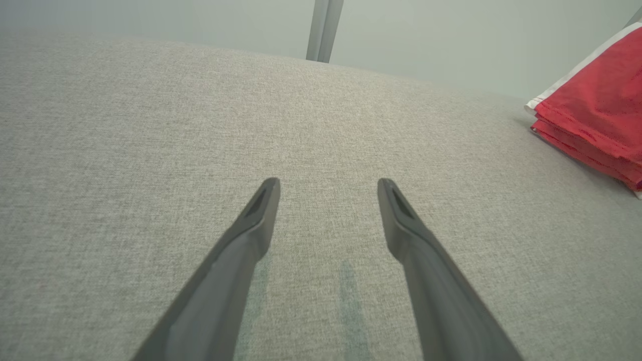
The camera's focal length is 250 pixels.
What depth does the camera see pixel (528, 73) at (cm)? No need to be exact. Answer in a sentence.
Pixel (528, 73) is at a depth of 82 cm.

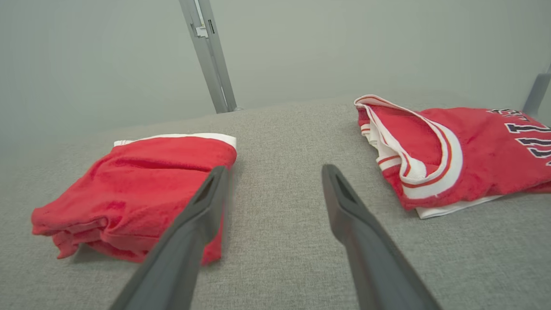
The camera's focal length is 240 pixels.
What depth does the camera see the red jersey at (467, 149) at (cm)? No need to be exact. Answer in a sentence.
The red jersey at (467, 149) is at a depth of 23 cm.

